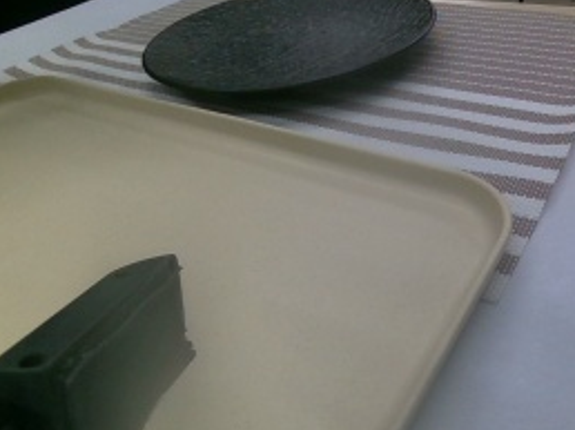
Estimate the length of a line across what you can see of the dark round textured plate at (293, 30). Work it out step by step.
True span ≈ 19.9 cm
Edges: (146, 69), (434, 7)
Span in the image = √((434 - 146)² + (69 - 7)²) = 295 px
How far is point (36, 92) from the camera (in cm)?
34.4
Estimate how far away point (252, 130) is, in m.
0.255
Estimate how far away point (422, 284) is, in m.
0.176
